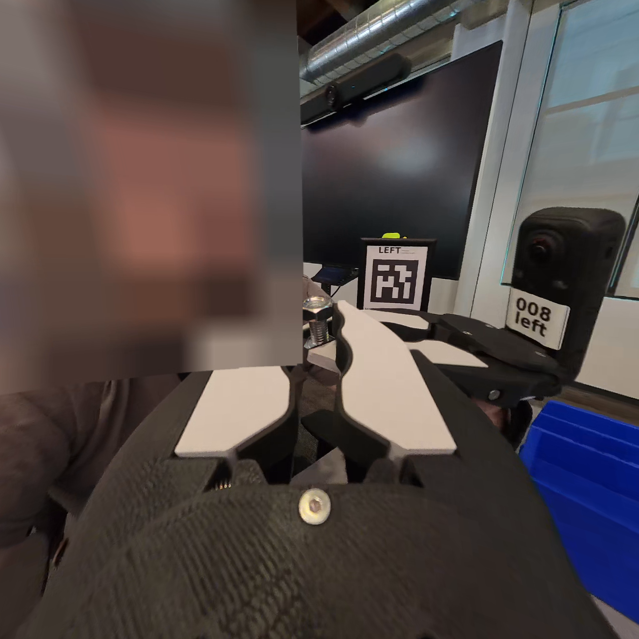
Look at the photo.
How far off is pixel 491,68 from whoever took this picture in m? ~1.10 meters
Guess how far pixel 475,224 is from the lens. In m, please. ~2.28 meters
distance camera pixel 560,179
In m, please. ~2.14 meters
